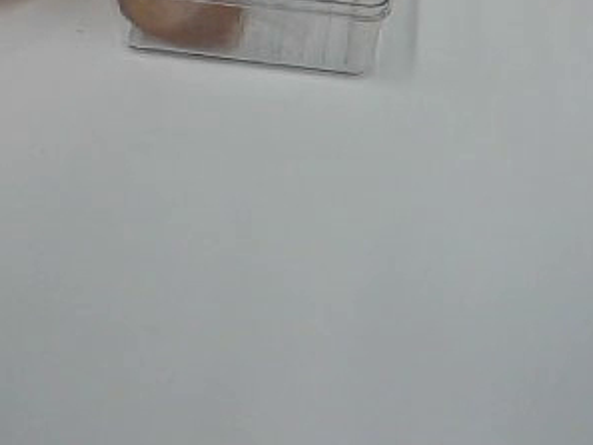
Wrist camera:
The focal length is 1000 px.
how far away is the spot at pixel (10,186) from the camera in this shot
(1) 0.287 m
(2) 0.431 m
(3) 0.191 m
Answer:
(2) 0.431 m
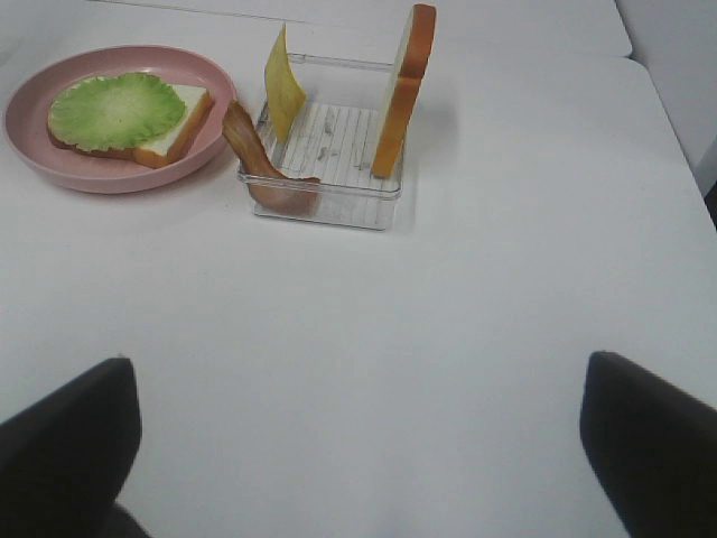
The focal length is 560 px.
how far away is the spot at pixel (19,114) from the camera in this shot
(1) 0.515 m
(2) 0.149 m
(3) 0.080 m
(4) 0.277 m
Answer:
(1) 0.515 m
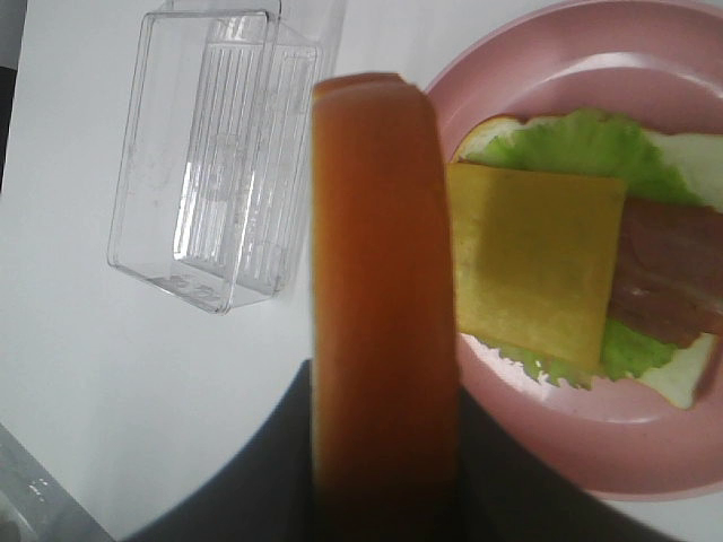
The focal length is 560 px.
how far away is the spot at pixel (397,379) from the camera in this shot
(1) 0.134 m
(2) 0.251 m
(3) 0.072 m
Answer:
(3) 0.072 m
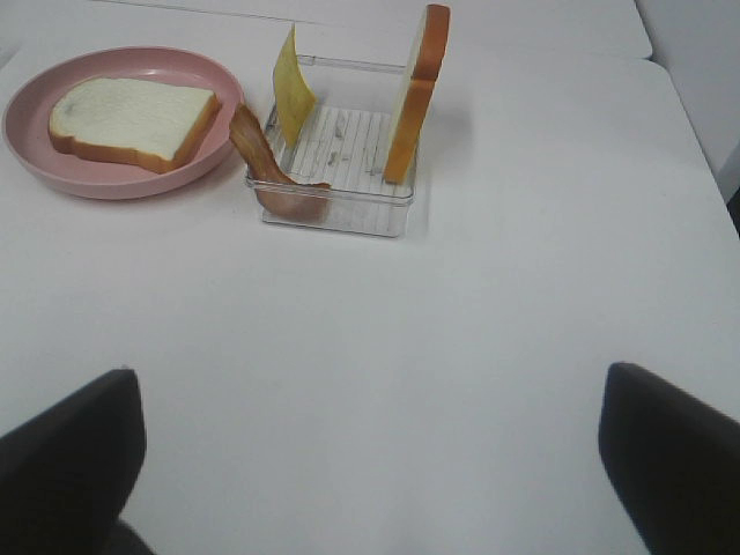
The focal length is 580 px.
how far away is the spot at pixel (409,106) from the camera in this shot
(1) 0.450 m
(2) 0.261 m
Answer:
(1) 0.450 m
